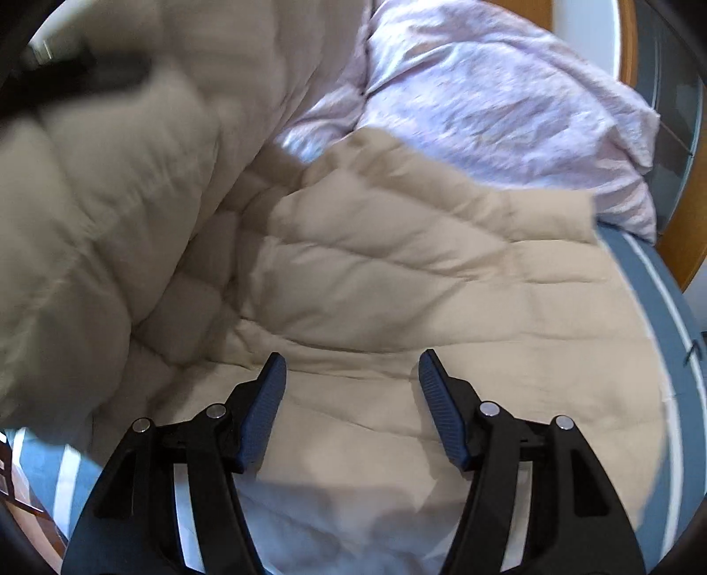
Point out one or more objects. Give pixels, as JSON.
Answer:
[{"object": "duvet", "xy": [442, 228]}, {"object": "jacket", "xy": [110, 199]}]

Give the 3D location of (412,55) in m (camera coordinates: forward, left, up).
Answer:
(0.260, -0.079, 0.308)

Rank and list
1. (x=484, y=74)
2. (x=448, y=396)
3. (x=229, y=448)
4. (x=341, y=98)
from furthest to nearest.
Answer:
(x=341, y=98)
(x=484, y=74)
(x=448, y=396)
(x=229, y=448)

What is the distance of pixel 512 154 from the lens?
0.968 feet

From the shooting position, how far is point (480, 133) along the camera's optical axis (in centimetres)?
29.4

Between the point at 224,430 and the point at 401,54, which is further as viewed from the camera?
the point at 401,54

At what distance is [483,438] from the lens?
62mm

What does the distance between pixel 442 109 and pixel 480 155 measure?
81mm

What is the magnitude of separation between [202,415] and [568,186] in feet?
1.49

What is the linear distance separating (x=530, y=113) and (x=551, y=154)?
0.06 m

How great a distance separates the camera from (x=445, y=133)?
0.31 m

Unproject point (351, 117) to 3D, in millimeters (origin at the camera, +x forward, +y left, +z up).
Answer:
(359, 2, 258)

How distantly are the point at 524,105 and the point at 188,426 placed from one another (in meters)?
0.43

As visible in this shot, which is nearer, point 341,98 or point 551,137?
point 551,137

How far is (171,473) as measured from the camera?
5.2cm

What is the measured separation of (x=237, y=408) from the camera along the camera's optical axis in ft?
0.24

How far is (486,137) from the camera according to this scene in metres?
0.29

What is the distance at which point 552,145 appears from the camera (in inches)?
10.22
